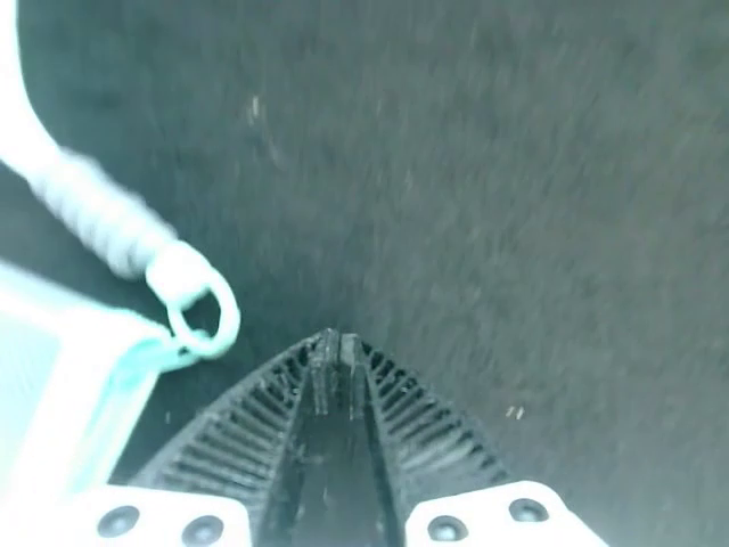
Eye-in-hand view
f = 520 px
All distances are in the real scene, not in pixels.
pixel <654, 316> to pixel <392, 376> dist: 8 centimeters
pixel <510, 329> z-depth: 15 centimeters
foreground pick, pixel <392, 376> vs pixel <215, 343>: pixel <392, 376>
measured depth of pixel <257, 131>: 15 centimeters
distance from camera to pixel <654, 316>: 15 centimeters
